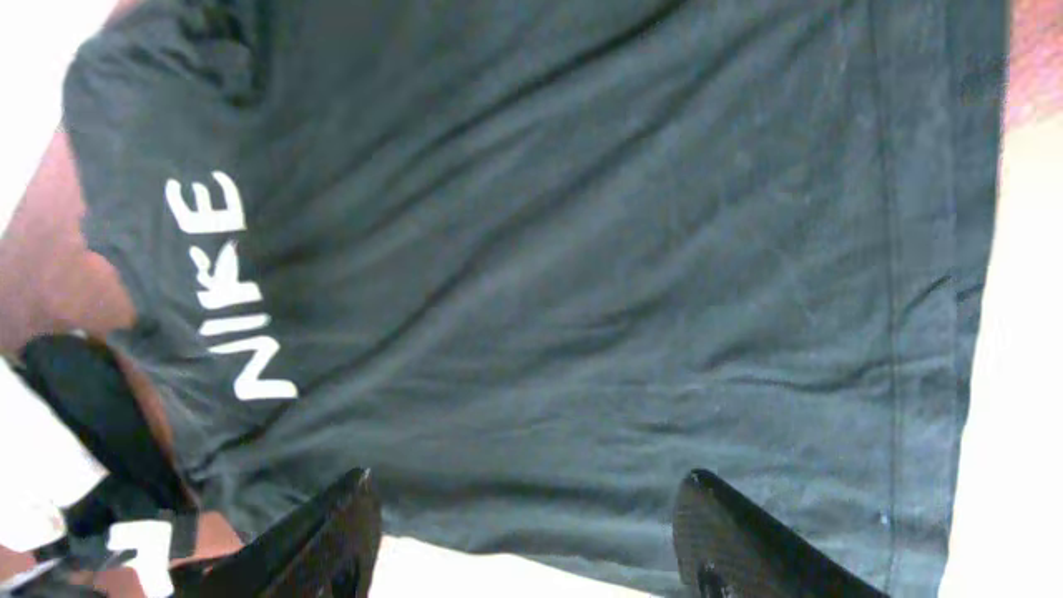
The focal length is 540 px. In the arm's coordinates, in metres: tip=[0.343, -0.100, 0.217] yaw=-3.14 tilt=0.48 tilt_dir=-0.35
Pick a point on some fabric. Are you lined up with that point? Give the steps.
Fabric: at (543, 249)
Going straight down, the gripper lands at: (711, 262)
Gap right in the image ≈ -0.100 m
Gap up in the image ≈ -0.002 m
Image right, in the arm's axes = (cos(yaw), sin(yaw)) = (cos(-3.14), sin(-3.14)) = (-1.000, -0.002)
Image up, in the arm's axes = (-sin(yaw), cos(yaw)) = (0.002, -1.000)
Move = gap right × image right + gap up × image up = -0.100 × (-1.000, -0.002) + (-0.002) × (0.002, -1.000) = (0.100, 0.002) m
Target = tip + move = (0.343, -0.100) + (0.100, 0.002) = (0.443, -0.098) m
Length of the move = √(0.100² + 0.002²) = 0.100 m
Lined up (within 0.02 m)? 0.100 ≥ 0.02, so no
